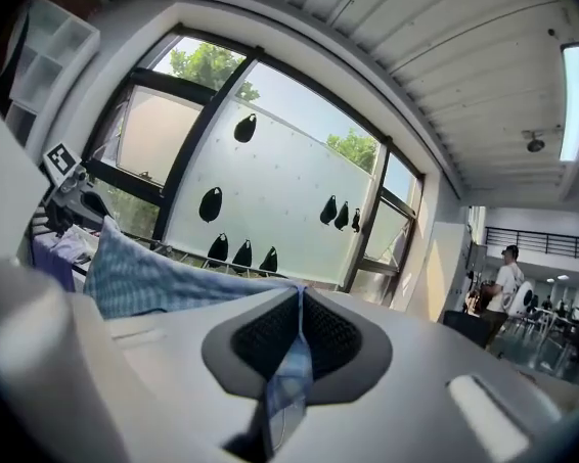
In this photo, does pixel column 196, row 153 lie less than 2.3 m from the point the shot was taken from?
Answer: yes
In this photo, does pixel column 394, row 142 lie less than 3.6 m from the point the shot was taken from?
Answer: yes
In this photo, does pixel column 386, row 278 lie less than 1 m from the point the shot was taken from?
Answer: no
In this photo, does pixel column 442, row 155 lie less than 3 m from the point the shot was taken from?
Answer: yes
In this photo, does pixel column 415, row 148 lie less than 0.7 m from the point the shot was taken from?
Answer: no
